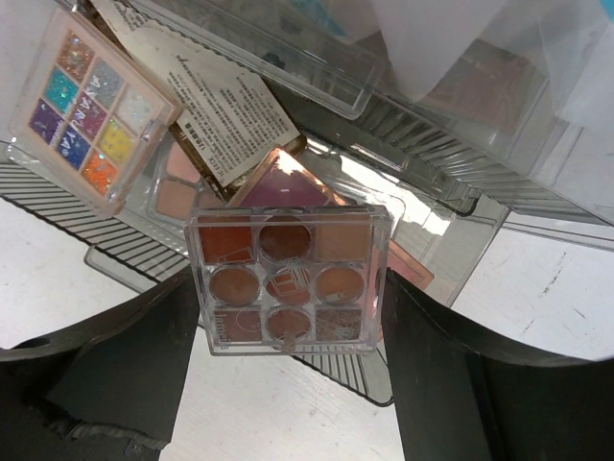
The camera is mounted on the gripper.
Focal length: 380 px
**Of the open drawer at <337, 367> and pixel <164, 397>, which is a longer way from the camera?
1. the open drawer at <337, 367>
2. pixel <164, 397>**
1

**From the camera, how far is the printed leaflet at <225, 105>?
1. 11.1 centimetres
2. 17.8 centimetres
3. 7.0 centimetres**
2

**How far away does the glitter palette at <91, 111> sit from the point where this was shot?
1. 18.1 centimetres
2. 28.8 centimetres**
1

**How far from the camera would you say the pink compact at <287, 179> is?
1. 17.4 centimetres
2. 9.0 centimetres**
1

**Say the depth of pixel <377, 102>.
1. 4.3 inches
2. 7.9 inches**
1

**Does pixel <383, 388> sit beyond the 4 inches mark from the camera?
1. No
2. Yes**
2

